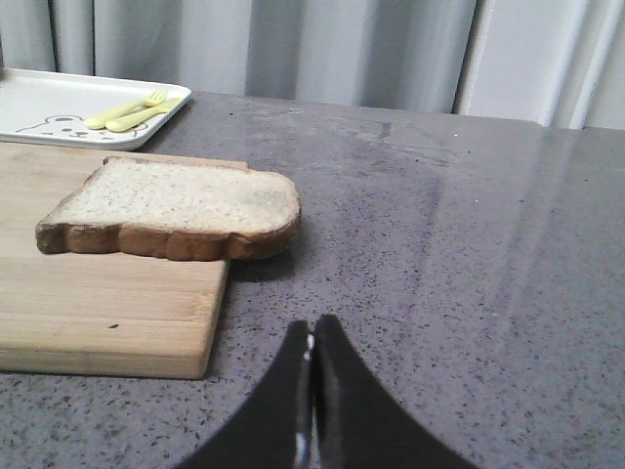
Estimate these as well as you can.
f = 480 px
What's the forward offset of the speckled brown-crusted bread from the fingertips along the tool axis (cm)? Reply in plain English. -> 17.2 centimeters.
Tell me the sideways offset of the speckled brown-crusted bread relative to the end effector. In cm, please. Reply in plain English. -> 10.3 centimeters to the left to line up with the speckled brown-crusted bread.
